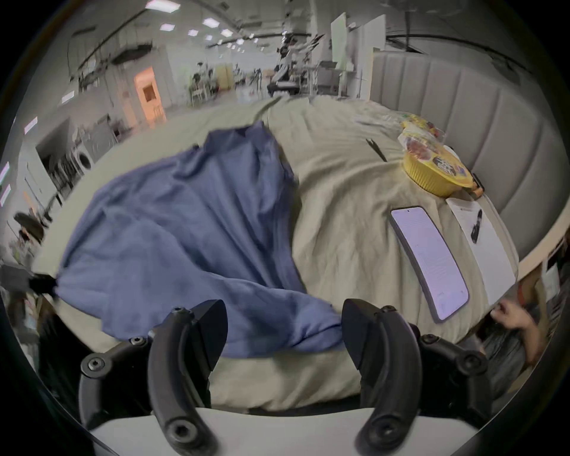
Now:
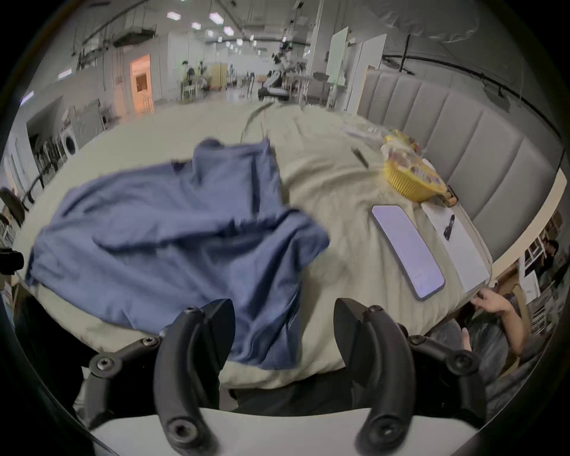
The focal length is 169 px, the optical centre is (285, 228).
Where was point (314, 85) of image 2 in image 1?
[323, 73]
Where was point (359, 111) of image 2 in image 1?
[371, 96]
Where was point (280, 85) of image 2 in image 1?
[288, 78]
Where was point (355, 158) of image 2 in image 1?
[371, 151]
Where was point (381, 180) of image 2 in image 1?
[400, 175]
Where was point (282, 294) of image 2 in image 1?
moved
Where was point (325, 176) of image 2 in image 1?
[337, 176]
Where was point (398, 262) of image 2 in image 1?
[419, 277]
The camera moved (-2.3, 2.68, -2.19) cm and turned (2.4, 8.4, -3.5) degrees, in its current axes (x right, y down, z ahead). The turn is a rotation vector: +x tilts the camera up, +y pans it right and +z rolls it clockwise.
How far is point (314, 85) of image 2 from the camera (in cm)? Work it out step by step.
Match in image 1: (323, 73)
Lens distortion: too large to triangulate
Estimated depth ≈ 353.8 cm
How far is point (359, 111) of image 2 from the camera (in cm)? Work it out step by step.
Match in image 1: (371, 96)
Lens distortion: too large to triangulate
Estimated depth ≈ 84.9 cm
